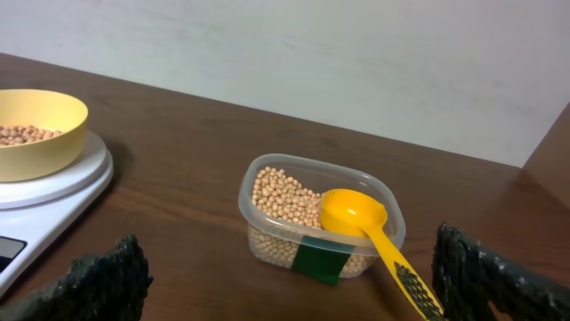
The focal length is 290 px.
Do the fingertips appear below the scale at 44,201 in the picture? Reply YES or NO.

YES.

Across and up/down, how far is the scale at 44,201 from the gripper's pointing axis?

222 mm left / 76 mm down.

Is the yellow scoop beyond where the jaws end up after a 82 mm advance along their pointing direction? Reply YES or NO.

YES.

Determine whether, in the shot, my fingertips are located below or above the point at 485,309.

Above.

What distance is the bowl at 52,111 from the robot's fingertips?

348 mm.

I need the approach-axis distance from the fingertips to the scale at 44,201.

153 mm.

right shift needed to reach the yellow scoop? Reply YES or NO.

YES.

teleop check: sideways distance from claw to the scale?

222 mm left.

